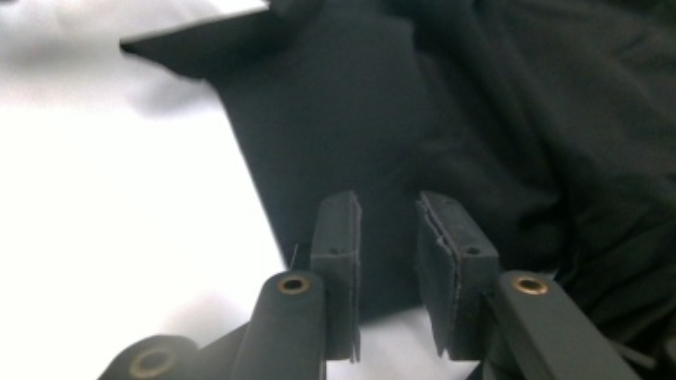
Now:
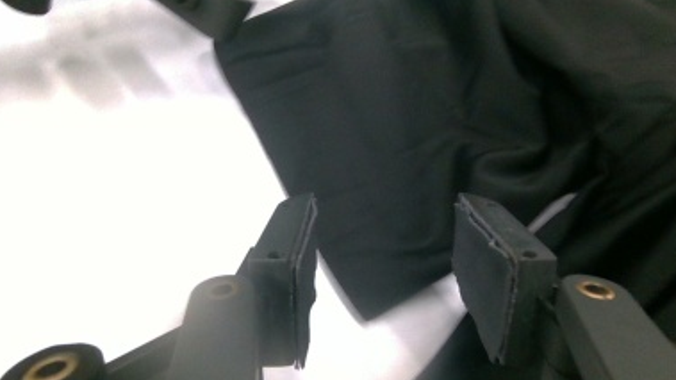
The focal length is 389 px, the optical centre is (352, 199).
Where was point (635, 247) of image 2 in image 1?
hidden
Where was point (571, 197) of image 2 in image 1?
hidden
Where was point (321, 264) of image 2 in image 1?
hidden
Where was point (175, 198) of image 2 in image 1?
[93, 255]
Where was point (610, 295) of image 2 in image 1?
on the gripper
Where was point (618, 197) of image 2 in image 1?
[591, 297]
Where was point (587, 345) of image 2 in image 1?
on the gripper
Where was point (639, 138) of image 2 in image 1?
[618, 237]
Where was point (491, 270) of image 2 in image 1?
on the gripper
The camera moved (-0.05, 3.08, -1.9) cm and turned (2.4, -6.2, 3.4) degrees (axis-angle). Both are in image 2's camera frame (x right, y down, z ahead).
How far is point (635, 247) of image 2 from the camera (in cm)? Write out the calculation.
Same point in image 1: hidden, so can't triangulate
Estimated depth ≈ 12.1 cm
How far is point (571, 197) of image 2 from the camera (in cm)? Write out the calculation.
Same point in image 1: hidden, so can't triangulate
Estimated depth ≈ 13.7 cm
